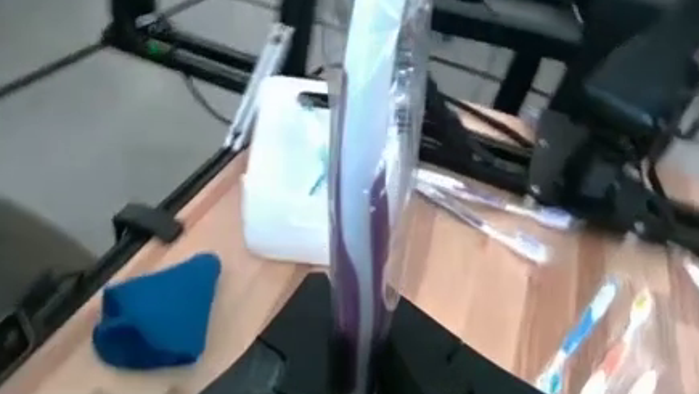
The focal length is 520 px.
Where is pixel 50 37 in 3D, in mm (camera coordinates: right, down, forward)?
(-1404, -749, 2323)

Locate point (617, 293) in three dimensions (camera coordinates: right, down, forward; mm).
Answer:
(249, 91, 513)

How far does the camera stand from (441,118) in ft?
1.94

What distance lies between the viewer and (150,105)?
2076 mm

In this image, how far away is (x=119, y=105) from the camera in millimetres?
2029

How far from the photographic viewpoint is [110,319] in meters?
0.34

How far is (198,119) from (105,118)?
35.8cm

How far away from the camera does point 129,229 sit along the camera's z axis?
451 millimetres

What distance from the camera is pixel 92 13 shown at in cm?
258.5

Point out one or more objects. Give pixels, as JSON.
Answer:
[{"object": "clear-wrapped toothbrush", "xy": [363, 110]}]

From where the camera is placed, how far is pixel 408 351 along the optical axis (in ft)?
0.24

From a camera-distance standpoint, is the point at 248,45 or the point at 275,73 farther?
the point at 248,45

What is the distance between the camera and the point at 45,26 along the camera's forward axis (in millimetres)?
2391

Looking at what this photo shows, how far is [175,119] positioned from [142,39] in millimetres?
1418

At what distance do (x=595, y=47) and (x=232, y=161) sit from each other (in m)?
0.63

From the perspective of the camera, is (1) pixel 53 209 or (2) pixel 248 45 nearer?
(1) pixel 53 209

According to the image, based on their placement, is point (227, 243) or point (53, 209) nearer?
point (227, 243)

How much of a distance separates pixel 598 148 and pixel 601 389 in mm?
251
